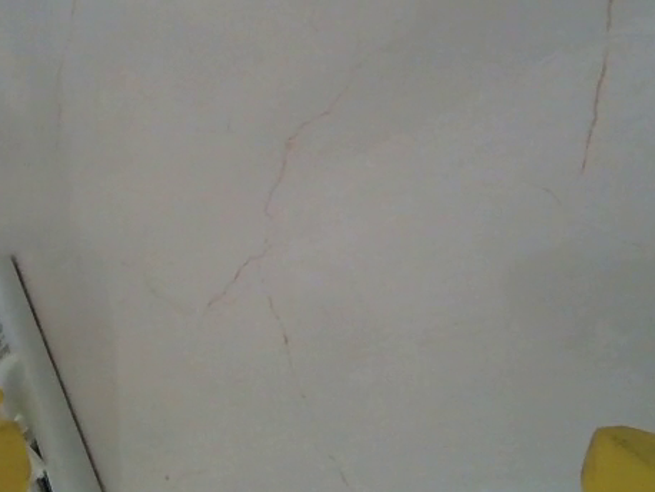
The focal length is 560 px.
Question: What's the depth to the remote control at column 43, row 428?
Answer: 12.1 inches

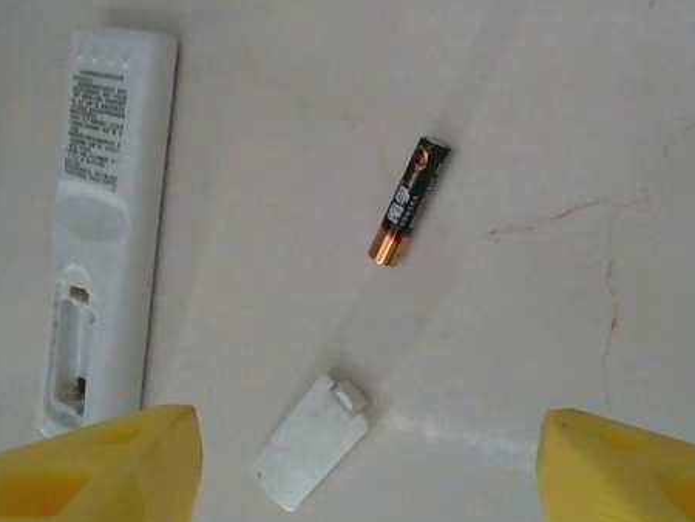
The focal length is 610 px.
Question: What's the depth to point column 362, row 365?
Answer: 8.5 inches

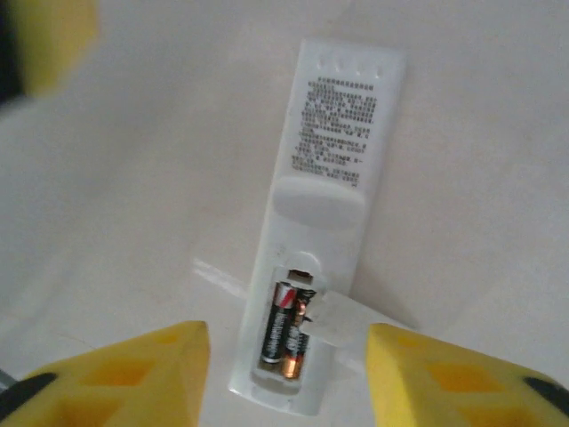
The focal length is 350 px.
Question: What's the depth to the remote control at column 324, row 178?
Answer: 6.2 inches

